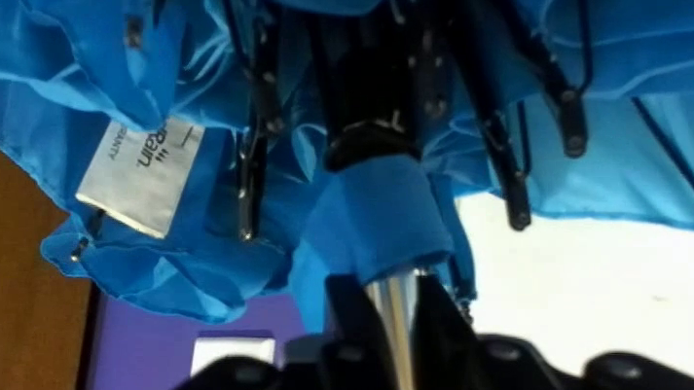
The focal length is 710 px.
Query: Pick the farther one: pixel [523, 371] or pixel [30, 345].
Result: pixel [30, 345]
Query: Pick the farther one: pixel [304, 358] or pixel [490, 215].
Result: pixel [490, 215]
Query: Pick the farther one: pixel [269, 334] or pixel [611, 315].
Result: pixel [269, 334]
